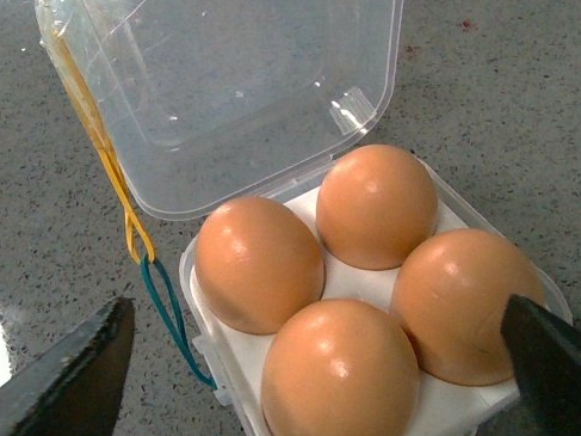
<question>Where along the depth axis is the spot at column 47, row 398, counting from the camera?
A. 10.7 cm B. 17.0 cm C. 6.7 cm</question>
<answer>C</answer>
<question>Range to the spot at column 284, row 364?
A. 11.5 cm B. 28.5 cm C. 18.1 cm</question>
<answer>A</answer>
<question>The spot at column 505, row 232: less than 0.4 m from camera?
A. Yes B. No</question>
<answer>A</answer>
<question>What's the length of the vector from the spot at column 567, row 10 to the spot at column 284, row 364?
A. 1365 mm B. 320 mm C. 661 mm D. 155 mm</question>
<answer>B</answer>
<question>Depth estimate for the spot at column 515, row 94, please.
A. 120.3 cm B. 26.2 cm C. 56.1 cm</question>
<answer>B</answer>
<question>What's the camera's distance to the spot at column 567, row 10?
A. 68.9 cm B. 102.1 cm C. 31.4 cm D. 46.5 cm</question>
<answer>C</answer>
